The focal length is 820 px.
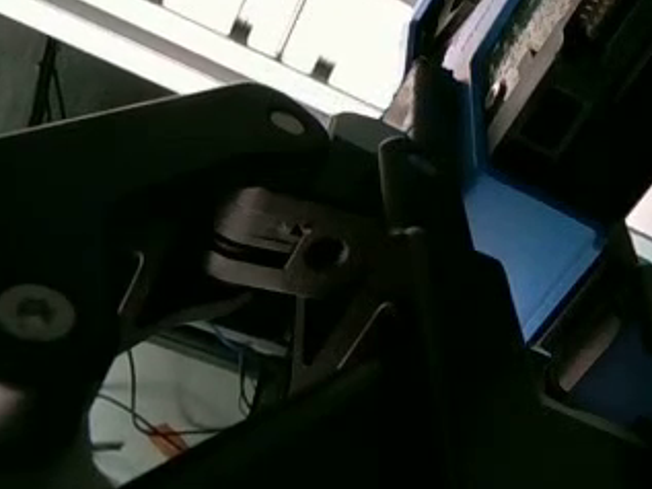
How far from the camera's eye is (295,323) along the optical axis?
4.51 inches

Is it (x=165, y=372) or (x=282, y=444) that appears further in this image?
(x=165, y=372)

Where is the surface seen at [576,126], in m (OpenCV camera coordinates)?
(0.037, -0.018, 0.118)

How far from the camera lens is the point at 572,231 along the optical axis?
0.124 meters

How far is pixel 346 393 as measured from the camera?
0.264ft

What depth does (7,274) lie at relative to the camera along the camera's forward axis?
0.076 metres

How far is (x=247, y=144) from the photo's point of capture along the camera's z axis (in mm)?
102

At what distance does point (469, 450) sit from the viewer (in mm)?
70

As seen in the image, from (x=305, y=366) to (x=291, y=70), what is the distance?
285mm

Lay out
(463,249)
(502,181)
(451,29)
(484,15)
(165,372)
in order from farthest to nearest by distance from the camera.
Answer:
1. (165,372)
2. (451,29)
3. (484,15)
4. (502,181)
5. (463,249)

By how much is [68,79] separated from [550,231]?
49.94 inches

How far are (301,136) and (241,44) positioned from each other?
0.914 feet

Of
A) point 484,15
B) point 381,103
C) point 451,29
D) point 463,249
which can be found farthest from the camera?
point 381,103

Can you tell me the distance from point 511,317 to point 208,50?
0.312 metres

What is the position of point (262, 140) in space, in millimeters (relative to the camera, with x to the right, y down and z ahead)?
(-8, -13, 104)

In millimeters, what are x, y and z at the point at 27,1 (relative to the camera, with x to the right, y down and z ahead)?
(-130, -107, 374)

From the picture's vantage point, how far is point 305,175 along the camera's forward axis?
108mm

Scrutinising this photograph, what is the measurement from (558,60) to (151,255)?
0.062 meters

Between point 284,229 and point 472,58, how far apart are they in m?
0.065

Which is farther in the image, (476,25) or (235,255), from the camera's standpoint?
(476,25)

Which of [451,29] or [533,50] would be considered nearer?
[533,50]

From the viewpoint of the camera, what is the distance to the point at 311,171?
4.27 inches

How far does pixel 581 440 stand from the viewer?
0.082 meters
